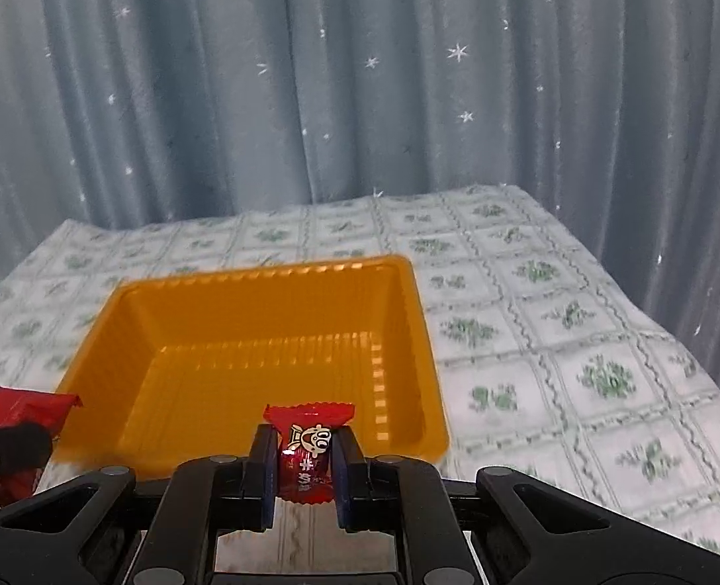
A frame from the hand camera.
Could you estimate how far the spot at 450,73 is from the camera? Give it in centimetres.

70.3 cm

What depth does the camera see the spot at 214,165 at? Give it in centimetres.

79.2 cm

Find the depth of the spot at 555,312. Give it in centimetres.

46.0 cm

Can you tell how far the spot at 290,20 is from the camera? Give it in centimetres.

63.9 cm

